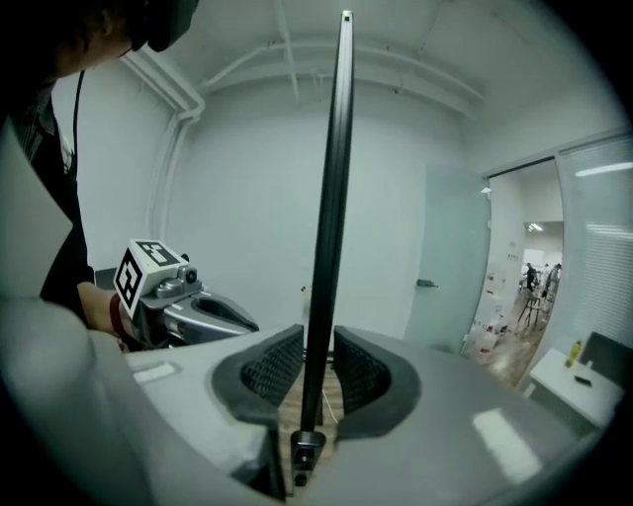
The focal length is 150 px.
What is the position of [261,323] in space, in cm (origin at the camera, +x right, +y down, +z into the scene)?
(-64.6, 82.6, 156.4)

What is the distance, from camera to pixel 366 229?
56.55 inches

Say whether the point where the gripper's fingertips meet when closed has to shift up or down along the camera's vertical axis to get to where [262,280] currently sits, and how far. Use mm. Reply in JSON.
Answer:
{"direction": "down", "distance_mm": 248}

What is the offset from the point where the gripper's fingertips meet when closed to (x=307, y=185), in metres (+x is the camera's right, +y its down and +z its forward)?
(-0.101, -0.726, 1.322)

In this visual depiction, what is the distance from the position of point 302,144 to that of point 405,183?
46.15 inches

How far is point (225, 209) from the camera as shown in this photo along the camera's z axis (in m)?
1.476

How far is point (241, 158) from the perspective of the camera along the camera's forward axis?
1424 mm

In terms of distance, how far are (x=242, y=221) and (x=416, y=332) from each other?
239.4cm

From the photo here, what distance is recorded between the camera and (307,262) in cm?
149.2

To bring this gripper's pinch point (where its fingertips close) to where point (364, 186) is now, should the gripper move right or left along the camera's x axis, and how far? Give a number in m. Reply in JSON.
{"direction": "right", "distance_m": 0.479}

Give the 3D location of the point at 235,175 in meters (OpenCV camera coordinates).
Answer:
(-0.915, -0.857, 1.442)

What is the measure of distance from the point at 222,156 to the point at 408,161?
84.97 inches

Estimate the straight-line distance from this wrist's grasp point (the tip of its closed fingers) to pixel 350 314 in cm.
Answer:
157.6

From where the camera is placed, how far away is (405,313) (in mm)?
1492

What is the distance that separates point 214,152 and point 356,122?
1.735 meters

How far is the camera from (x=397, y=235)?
1.429 metres

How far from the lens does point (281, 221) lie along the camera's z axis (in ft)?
4.816

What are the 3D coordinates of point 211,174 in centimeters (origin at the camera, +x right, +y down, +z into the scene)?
(-127.6, -93.0, 144.7)

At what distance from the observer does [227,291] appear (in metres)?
1.547

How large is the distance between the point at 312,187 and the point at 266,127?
95.1 centimetres

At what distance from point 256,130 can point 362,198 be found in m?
1.453

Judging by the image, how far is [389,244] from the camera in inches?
56.70
